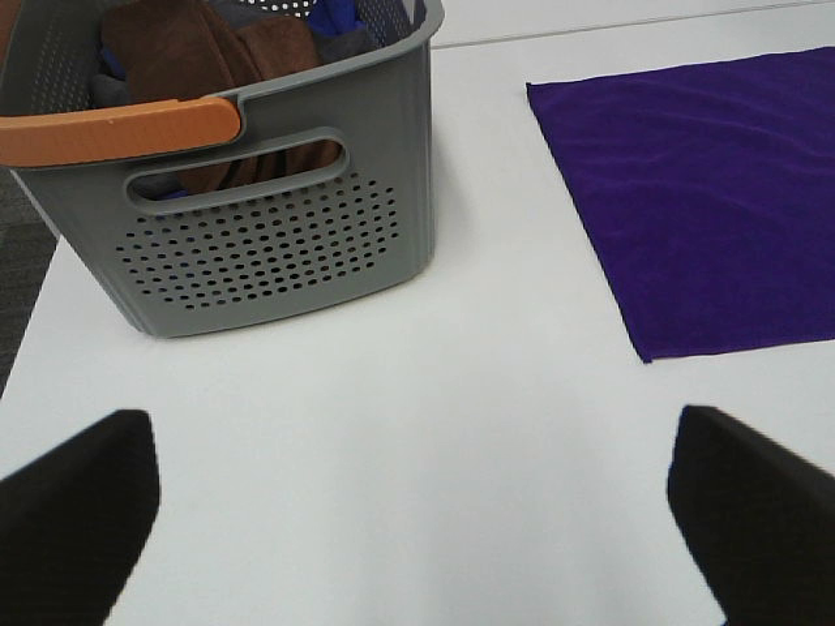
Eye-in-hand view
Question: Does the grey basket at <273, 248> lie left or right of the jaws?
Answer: Left

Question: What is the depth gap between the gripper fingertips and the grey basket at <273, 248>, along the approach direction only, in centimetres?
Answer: ~28.8 cm

